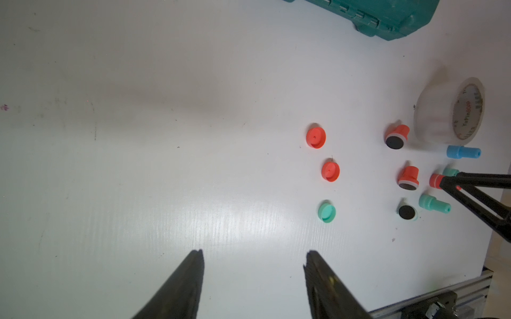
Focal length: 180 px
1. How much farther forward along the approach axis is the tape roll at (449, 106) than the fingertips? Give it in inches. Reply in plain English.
Depth-wise, along the approach, the tape roll at (449, 106) lies in front of the fingers by 8.1 inches.
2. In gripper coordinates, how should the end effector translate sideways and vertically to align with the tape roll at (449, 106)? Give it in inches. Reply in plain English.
The alignment correction needed for the tape roll at (449, 106) in the tool frame is 11.4 inches to the right and 1.3 inches up.
